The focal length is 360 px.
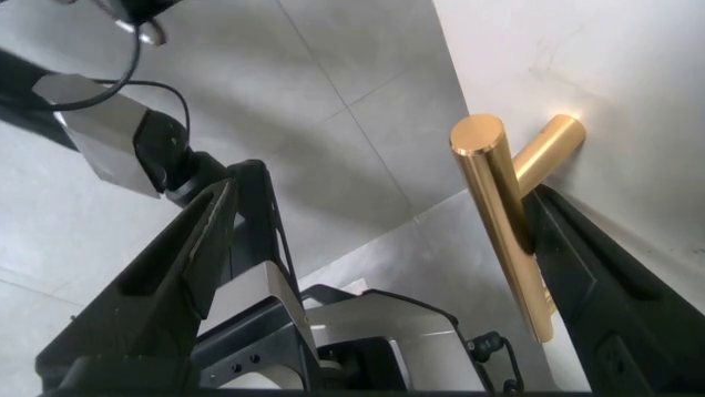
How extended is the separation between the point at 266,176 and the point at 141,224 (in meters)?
0.393

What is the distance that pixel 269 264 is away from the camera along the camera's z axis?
433 millimetres

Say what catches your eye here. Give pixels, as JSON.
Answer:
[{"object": "handle", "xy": [507, 221]}]

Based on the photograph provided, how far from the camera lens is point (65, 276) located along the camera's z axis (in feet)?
2.699

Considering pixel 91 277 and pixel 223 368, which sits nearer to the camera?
pixel 223 368

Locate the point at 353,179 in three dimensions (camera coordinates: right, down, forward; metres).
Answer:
(0.000, -0.046, 0.865)

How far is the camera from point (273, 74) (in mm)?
644

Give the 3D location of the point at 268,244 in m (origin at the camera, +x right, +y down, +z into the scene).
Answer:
(-0.107, 0.058, 0.460)

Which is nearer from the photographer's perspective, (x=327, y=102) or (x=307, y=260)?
(x=327, y=102)

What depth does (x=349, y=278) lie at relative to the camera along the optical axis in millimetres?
1031

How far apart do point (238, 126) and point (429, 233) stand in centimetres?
55.5

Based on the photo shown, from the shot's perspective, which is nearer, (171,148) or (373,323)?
(171,148)

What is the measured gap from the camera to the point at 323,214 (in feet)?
3.054

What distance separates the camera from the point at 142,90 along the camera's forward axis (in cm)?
60.5

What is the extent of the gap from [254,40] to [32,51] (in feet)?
1.044

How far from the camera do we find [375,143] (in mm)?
801

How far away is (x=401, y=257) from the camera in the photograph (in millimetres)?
985

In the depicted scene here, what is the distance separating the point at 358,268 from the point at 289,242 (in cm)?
21.1
